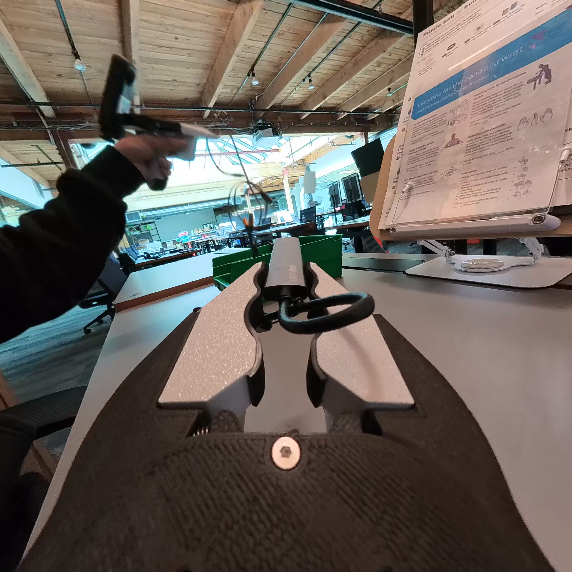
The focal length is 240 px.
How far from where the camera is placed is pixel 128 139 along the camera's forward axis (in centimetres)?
40.7

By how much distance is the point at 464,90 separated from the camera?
0.400 m

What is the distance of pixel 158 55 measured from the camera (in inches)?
133.78

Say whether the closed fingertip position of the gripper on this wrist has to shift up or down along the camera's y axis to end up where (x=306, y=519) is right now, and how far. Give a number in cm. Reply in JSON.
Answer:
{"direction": "down", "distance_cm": 5.5}

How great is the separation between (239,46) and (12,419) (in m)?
4.405

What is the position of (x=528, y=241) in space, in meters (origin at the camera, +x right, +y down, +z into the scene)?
(0.359, -0.066, 0.355)

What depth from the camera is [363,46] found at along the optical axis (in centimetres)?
417.7

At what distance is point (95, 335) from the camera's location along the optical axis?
2.997 meters

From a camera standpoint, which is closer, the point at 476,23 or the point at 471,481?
the point at 471,481

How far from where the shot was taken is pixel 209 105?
443.6cm

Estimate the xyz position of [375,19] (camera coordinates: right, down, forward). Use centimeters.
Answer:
(111.6, -331.1, 298.2)

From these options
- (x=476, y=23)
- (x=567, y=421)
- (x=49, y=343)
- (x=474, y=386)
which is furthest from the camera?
(x=49, y=343)

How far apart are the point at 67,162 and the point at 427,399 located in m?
5.791

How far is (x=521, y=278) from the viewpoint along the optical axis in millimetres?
374

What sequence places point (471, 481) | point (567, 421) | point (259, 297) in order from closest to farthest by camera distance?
point (471, 481) < point (259, 297) < point (567, 421)

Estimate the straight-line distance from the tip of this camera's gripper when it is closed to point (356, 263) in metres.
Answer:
0.580

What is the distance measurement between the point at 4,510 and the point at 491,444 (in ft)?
1.245

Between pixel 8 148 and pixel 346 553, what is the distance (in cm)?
693.5

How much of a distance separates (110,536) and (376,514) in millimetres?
45

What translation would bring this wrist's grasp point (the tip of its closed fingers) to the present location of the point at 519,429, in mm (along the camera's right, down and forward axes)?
(156, 110, 8)

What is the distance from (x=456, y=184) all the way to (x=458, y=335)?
254mm

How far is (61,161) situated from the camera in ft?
16.312

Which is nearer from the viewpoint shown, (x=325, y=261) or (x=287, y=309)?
(x=287, y=309)

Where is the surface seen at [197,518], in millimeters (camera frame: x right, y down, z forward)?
(-15, 40, 41)

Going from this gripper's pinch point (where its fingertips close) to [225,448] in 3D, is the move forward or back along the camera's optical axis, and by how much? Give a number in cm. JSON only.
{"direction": "back", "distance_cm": 10.3}

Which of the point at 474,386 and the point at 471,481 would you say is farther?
the point at 474,386

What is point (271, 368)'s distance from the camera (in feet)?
0.929
